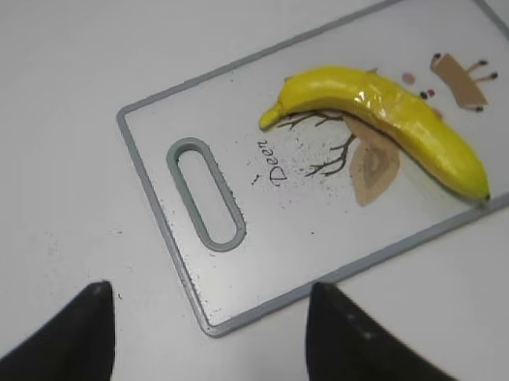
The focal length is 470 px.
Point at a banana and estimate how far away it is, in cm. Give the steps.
Location: (359, 93)
Edge pixels: (282, 89), (475, 153)
Size in the image = √((475 − 282)² + (153 − 89)²) = 203 px
Physical size ≈ 15.7 cm
Depth = focal length × physical size ÷ size in the image = 470 × 15.7 ÷ 203 = 36.3 cm
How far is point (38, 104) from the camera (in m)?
0.46
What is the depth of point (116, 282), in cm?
39.3
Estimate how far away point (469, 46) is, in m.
0.43
